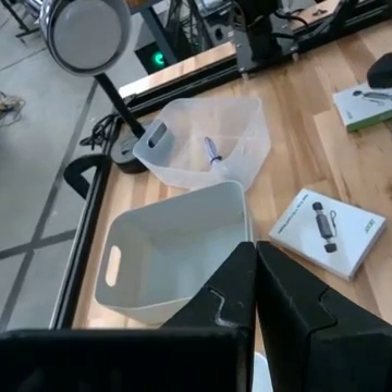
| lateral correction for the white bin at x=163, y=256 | left |
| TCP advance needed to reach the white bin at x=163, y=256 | 14.1 inches |
